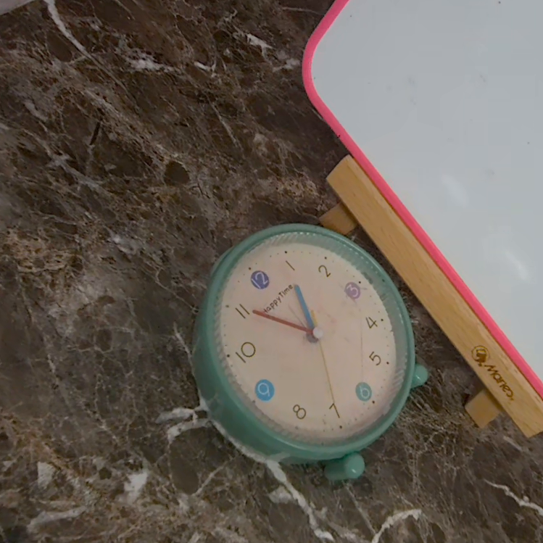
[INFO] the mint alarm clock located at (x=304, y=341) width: 12.0 cm
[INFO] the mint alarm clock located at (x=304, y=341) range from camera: 26.5 cm
